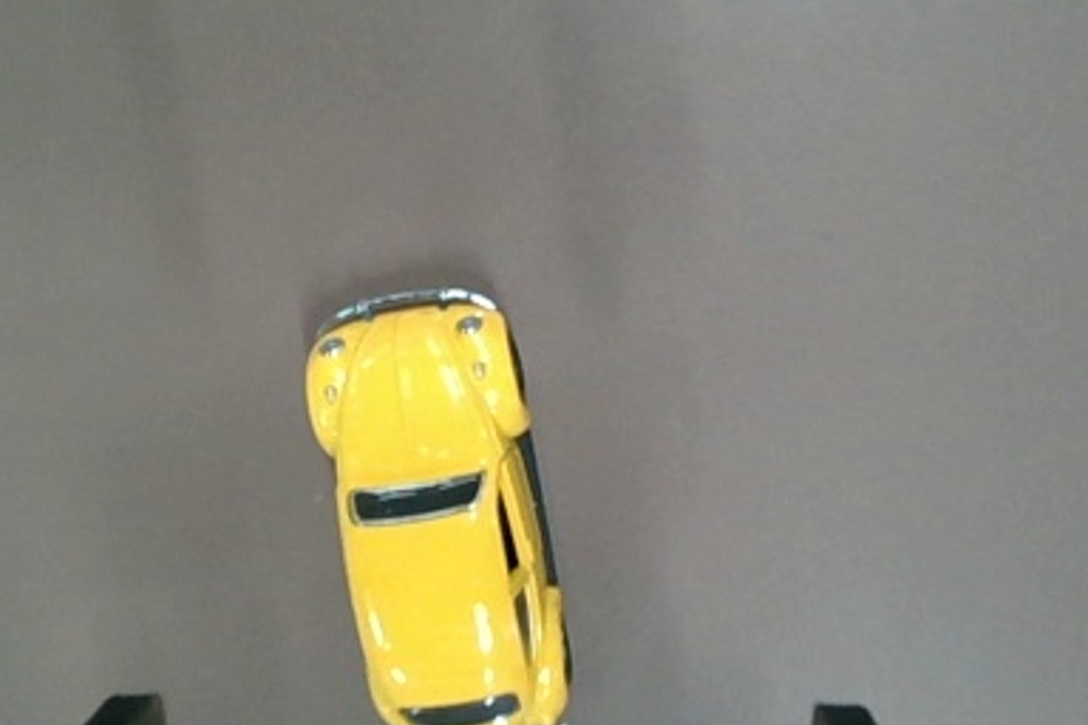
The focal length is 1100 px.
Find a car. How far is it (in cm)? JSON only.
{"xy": [443, 525], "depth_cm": 22.9}
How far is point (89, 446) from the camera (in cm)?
26.5
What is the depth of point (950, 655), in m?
0.262
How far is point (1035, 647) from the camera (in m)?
0.261
